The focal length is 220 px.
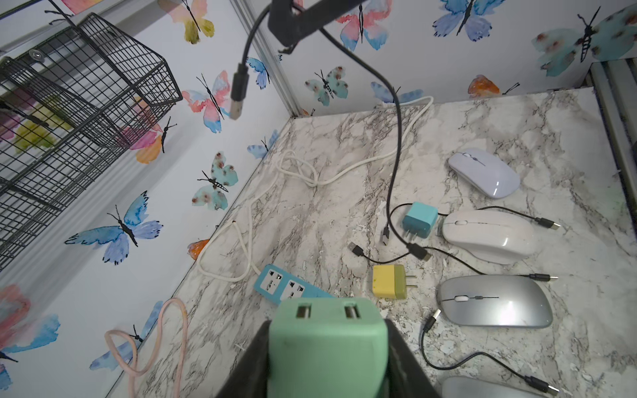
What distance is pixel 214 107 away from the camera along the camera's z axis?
57.3cm

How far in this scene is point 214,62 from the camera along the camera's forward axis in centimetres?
55.8

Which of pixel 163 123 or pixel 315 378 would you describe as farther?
pixel 163 123

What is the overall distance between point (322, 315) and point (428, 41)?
0.635 metres

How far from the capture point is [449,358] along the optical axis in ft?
0.883

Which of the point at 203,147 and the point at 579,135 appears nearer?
the point at 579,135

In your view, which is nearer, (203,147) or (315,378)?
(315,378)

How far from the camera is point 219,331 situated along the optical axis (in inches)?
15.71

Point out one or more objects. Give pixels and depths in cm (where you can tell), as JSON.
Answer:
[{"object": "plug", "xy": [238, 92]}, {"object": "green charger block", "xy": [327, 344], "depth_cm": 7.0}, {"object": "yellow charger", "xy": [389, 285], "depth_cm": 31.6}, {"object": "black USB cable", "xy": [399, 138]}, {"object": "teal charger", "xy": [418, 221], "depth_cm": 35.7}]

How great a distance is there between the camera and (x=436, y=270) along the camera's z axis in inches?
13.04

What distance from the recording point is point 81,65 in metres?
0.352

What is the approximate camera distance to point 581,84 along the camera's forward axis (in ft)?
1.536

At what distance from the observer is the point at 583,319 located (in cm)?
24.7

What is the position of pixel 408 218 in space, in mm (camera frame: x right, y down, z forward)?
(141, 24, 365)

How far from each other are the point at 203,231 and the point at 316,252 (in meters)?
0.336

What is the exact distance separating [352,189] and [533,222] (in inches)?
11.46

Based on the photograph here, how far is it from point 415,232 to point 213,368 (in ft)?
1.277

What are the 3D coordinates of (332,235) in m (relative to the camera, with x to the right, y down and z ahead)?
(0.021, 0.059, 0.430)
